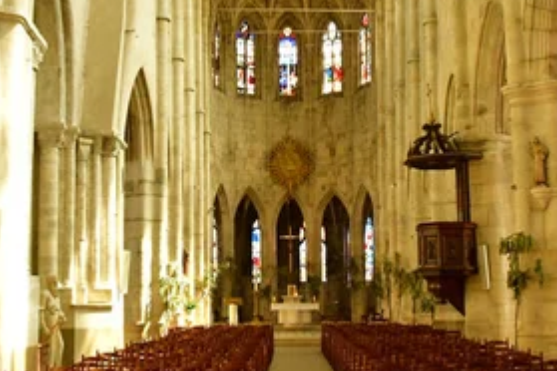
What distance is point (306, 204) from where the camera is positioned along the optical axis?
49102 mm

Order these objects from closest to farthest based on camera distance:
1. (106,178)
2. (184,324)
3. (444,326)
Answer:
(106,178), (444,326), (184,324)

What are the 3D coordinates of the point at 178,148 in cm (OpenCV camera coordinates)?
(-342, -127, 3304)

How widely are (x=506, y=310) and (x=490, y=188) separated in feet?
8.93

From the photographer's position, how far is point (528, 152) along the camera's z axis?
699 inches

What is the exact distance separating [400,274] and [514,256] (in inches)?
621

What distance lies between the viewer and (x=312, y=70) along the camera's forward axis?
5056cm

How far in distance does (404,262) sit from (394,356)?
19.7 metres

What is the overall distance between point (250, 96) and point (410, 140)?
55.7 ft

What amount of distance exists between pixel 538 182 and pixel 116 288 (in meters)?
9.53

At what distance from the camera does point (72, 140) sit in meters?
18.4

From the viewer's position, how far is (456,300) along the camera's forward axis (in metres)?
22.4

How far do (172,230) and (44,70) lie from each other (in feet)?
47.2

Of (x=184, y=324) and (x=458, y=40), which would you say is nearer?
(x=458, y=40)

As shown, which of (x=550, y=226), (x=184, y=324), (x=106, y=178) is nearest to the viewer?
(x=550, y=226)

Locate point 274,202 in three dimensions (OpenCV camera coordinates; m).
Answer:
(-0.20, 0.85, 49.05)

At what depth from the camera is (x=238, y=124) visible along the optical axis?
49527 millimetres

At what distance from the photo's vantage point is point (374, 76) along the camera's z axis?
145 feet

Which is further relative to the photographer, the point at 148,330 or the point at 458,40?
the point at 148,330

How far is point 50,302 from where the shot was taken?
16288 millimetres

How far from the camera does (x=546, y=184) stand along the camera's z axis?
689 inches

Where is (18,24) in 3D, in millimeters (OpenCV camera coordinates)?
(-3271, -2028, 12098)

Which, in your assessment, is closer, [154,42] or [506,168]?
[506,168]
